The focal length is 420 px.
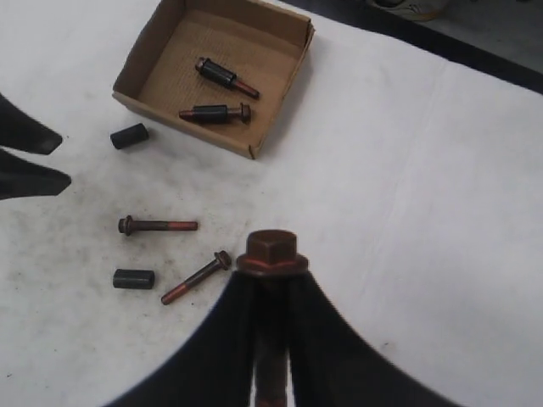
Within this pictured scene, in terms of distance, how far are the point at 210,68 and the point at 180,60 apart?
0.046m

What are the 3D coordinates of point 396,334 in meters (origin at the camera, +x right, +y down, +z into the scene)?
(0.114, 0.139, 0.386)

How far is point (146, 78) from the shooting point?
0.459 metres

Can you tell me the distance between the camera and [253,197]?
42.4 centimetres

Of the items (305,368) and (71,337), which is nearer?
(305,368)

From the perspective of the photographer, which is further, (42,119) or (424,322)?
(42,119)

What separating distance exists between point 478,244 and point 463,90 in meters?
0.162

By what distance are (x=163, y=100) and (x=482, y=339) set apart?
1.290 ft

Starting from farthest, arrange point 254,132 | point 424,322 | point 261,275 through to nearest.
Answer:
1. point 254,132
2. point 424,322
3. point 261,275

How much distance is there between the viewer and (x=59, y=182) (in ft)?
1.013

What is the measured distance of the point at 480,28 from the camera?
1.250 m

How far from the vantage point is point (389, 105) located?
0.442m

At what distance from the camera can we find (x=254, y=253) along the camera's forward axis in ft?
0.365

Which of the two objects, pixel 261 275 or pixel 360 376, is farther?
pixel 261 275

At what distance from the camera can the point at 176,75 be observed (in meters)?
0.460

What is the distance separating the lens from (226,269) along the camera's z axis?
0.399m

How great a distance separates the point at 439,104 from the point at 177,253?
310mm

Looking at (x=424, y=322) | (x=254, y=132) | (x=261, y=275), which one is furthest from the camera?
(x=254, y=132)

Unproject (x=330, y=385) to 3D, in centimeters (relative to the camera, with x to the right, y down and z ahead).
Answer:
(0.9, 3.1, 6.5)

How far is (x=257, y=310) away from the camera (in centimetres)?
10.6

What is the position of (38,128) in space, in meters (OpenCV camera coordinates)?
(-0.176, -0.042, 0.316)

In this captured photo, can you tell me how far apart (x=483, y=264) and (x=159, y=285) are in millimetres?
310

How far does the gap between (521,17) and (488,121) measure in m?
1.065
